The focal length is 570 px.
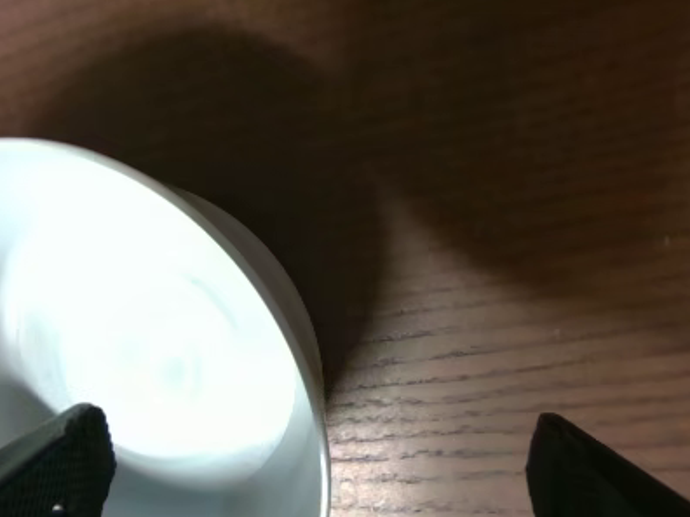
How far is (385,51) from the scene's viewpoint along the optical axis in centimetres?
12.9

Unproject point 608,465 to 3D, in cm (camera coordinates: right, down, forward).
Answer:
(3.5, 2.7, 7.7)

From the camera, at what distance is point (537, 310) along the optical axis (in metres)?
0.134

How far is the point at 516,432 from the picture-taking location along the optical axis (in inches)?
5.50

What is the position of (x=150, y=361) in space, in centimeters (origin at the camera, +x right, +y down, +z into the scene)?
(-5.4, 2.8, 15.4)

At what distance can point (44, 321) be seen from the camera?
15.7cm

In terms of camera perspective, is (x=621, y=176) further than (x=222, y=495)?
No

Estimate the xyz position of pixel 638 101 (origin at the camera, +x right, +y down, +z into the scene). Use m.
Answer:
(0.062, -0.033, 0.122)

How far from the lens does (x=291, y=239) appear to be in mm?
141

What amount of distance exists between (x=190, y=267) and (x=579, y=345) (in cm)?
9.7

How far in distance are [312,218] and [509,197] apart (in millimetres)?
46

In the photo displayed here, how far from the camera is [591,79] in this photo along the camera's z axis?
0.403ft

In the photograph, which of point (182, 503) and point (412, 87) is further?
point (182, 503)

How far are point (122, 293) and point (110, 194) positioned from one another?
2.7cm

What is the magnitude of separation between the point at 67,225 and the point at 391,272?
3.49 inches

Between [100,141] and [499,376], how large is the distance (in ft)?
0.388

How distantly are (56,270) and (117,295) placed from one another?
19 mm

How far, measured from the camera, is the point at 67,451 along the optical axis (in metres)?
0.081

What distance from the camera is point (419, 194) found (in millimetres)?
134

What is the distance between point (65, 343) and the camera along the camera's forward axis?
157 mm
